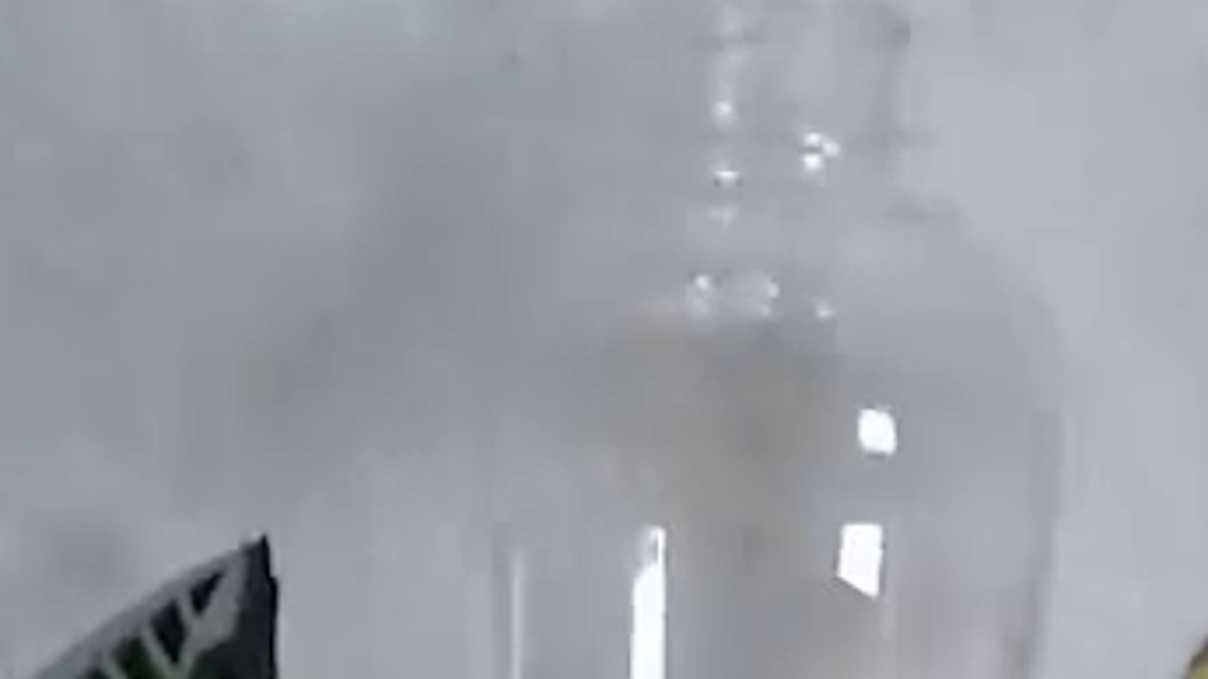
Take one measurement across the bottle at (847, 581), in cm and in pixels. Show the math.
Real size ~ 4.7 cm
Edge pixels: (495, 581), (1041, 581)
Size in the image = 1041 - 495 = 546 px
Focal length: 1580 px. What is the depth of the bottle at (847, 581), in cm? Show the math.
Distance = focal length * real size / size in the image = 1580 * 4.7 / 546 = 13.6 cm
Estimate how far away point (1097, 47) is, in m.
0.127
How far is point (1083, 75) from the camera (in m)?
0.127
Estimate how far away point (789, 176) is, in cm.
13.0
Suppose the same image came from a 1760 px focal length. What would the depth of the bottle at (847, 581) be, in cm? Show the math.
Distance = focal length * real size / size in the image = 1760 * 4.7 / 546 = 15.2 cm
